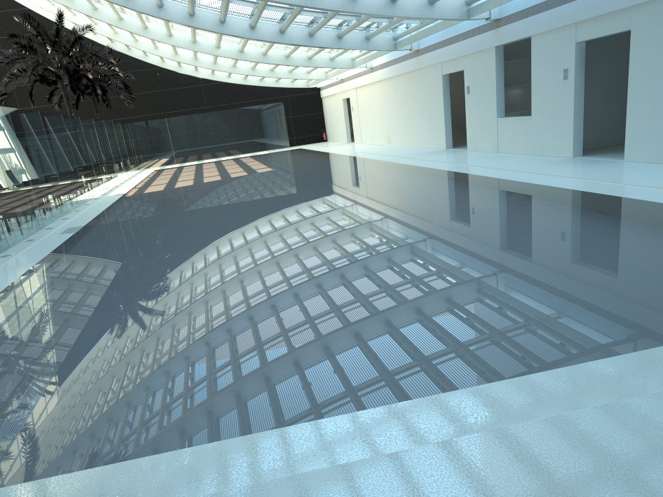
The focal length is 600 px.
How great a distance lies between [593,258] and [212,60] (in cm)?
2946

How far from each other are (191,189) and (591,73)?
11.8m

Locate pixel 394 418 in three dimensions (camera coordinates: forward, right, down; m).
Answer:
(3.22, 0.35, 0.93)

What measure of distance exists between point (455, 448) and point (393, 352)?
1.45 m

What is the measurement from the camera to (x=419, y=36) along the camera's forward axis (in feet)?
64.5

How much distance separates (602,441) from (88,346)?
4302 mm

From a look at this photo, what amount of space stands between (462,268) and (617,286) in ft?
5.15

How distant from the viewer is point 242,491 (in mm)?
2637

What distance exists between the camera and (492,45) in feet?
55.2

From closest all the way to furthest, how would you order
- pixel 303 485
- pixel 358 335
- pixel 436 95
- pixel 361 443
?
pixel 303 485
pixel 361 443
pixel 358 335
pixel 436 95

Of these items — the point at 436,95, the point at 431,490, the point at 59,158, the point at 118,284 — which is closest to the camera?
the point at 431,490

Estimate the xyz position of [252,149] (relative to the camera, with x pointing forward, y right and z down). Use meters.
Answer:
(38.81, -4.87, -5.93)

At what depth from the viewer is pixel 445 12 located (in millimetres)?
16034

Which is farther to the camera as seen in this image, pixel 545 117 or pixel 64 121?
pixel 64 121

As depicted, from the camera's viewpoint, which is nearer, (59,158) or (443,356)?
(443,356)

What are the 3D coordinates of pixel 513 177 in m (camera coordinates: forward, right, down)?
(12.25, 3.58, -1.36)

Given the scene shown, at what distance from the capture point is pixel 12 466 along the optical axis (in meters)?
3.26

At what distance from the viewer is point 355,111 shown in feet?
106

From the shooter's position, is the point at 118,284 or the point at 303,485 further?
the point at 118,284

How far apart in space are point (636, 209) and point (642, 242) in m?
1.84

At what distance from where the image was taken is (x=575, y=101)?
13.6m

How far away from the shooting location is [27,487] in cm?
301

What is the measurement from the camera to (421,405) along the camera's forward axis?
3339 millimetres
